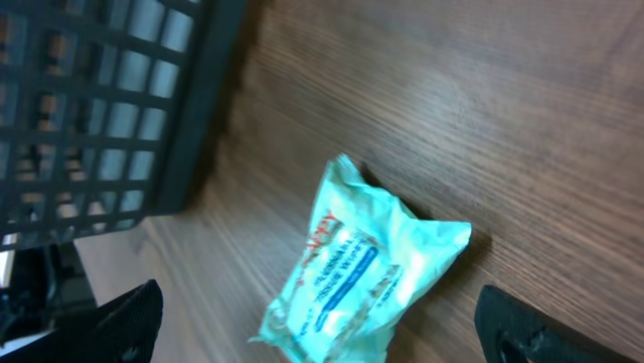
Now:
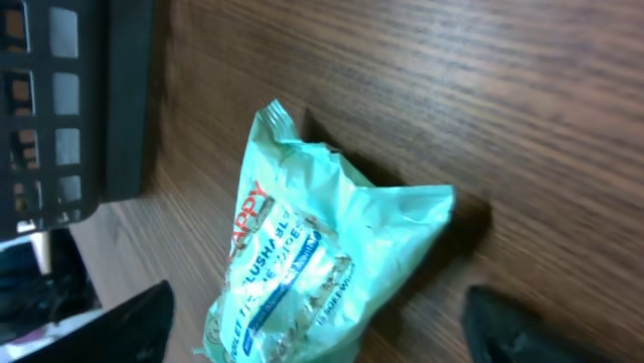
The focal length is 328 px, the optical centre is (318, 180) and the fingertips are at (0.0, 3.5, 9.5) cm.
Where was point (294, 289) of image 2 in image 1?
[358, 285]
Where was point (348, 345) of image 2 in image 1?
[392, 327]
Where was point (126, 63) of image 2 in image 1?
[198, 104]
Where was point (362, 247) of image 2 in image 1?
[410, 258]
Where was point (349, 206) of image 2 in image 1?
[400, 231]
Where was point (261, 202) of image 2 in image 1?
[333, 224]
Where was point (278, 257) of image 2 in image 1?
[344, 263]
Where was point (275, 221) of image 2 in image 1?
[343, 238]
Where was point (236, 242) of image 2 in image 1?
[311, 251]
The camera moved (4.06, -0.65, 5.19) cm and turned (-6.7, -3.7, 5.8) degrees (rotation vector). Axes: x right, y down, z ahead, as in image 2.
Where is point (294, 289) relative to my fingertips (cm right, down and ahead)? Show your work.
Match in image 1: (358, 285)
Lens distortion: small
Corrected for the turn = (358, 285) rotated by (6.7, 3.7, -5.8) degrees = (387, 240)
Parallax in x = 387 − 294 = 93 px
Pixels from centre = 387 − 318 = 69 px
Depth = (focal length × move right − pixels from centre × move ahead) ÷ parallax = (328 × 4.06 − 69 × 5.19) ÷ 93 = (1331.68 − 358.11) ÷ 93 = 973.57 ÷ 93 = 10.5 cm
Right of the camera = (x − centre x) × depth ÷ focal length = (294 − 318) × 10.5 ÷ 328 = -0.8 cm
Down from the camera = (y − centre y) × depth ÷ focal length = (289 − 180) × 10.5 ÷ 328 = 3.5 cm
From the fingertips = (right, down, depth) − fingertips = (-0.8, 3.5, 10.5) − (0.0, 3.5, 9.5) = (-0.8, 0.0, 1.0) cm
Between the fingers? maybe
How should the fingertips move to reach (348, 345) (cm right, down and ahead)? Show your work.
Match in image 1: (392, 327)
Lens distortion: small
Corrected for the turn = (392, 327) rotated by (6.7, 3.7, -5.8) degrees = (423, 276)
Parallax in x = 423 − 348 = 75 px
Pixels from centre = 423 − 318 = 105 px
Depth = (focal length × move right − pixels from centre × move ahead) ÷ parallax = (328 × 4.06 − 105 × 5.19) ÷ 75 = (1331.68 − 544.95) ÷ 75 = 786.73 ÷ 75 = 10.5 cm
Right of the camera = (x − centre x) × depth ÷ focal length = (348 − 318) × 10.5 ÷ 328 = 1.0 cm
Down from the camera = (y − centre y) × depth ÷ focal length = (345 − 180) × 10.5 ÷ 328 = 5.3 cm
From the fingertips = (right, down, depth) − fingertips = (1.0, 5.3, 10.5) − (0.0, 3.5, 9.5) = (1.0, 1.8, 1.0) cm
Between the fingers? no
